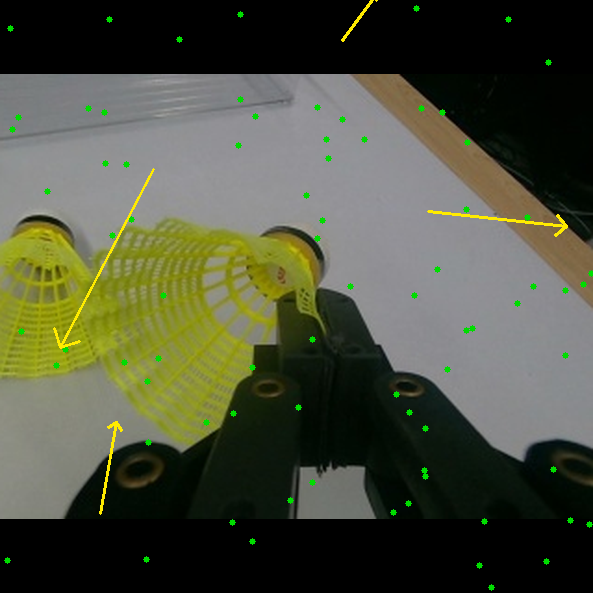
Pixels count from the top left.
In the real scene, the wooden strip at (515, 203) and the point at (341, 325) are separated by 0.350 meters, point to point.
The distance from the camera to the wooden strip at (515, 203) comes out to 0.372 meters.
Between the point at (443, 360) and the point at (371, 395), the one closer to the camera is the point at (371, 395).
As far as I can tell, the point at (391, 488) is 0.068 meters from the camera.
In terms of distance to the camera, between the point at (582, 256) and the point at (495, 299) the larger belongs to the point at (582, 256).
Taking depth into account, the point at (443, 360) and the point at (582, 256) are 0.212 meters apart.
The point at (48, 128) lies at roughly 0.251 meters from the camera.
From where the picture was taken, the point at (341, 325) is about 0.091 meters away.
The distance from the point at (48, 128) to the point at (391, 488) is 0.290 meters.
